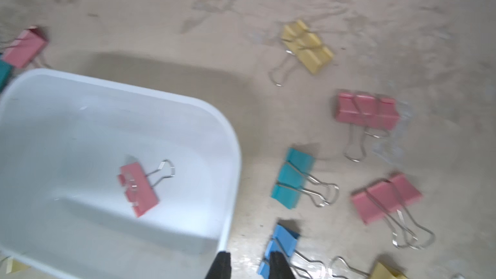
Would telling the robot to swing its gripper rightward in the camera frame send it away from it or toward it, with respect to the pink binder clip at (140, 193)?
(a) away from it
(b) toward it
a
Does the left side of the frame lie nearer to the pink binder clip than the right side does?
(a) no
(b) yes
b
